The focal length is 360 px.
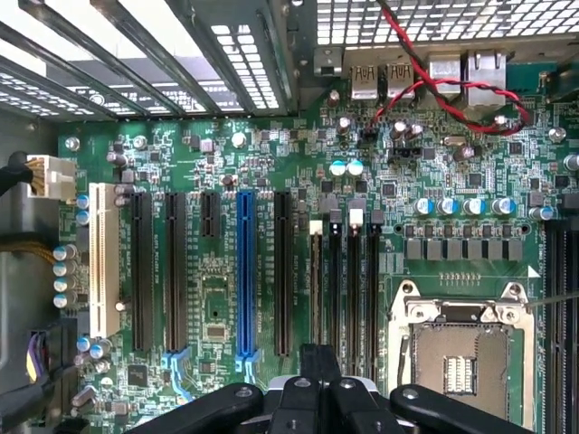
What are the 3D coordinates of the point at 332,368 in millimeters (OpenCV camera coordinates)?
(15, 52, 126)

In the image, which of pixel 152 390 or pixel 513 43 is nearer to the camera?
pixel 513 43

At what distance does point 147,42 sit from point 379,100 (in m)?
0.123

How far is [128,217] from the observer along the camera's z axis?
20.9 cm

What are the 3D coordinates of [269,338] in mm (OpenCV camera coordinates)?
(-11, 67, 203)

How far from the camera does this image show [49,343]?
0.190 metres

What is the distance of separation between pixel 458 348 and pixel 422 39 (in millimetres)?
157

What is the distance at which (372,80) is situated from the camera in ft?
0.591

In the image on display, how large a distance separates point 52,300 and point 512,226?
266mm

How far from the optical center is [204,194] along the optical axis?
0.642ft

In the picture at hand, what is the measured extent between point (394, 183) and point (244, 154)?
0.281ft

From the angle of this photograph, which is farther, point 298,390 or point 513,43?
point 513,43

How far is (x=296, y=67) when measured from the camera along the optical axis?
0.576 feet

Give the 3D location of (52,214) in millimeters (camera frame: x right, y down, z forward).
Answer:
(-140, -4, 210)

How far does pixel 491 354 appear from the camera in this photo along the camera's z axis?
19.0cm

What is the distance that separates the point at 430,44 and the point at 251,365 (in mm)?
179

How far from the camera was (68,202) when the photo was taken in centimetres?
20.7

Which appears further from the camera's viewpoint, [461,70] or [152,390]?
[152,390]

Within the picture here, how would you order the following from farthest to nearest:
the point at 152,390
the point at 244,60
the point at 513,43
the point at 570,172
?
the point at 152,390
the point at 570,172
the point at 513,43
the point at 244,60

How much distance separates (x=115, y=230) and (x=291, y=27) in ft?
0.473

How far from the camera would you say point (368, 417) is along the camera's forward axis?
8.7 cm

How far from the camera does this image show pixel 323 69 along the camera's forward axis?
174 mm

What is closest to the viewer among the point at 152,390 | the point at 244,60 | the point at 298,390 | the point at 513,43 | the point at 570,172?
the point at 298,390
